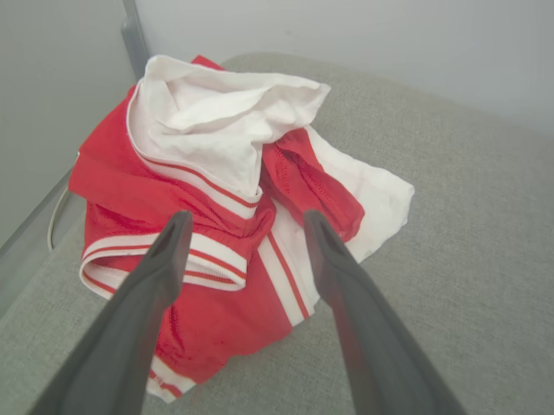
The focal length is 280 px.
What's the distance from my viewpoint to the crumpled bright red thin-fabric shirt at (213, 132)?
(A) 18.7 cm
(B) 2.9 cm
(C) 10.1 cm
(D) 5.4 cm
(A)
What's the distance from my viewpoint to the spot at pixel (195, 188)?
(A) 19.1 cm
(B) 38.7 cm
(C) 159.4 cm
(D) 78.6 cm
(A)
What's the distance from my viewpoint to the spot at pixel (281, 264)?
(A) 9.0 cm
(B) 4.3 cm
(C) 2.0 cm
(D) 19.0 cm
(D)
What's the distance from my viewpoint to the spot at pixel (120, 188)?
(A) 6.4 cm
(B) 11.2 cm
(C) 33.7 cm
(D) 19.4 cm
(D)
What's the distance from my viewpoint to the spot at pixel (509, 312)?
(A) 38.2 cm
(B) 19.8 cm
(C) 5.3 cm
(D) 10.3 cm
(B)
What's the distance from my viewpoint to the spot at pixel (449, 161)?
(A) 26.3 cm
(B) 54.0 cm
(A)
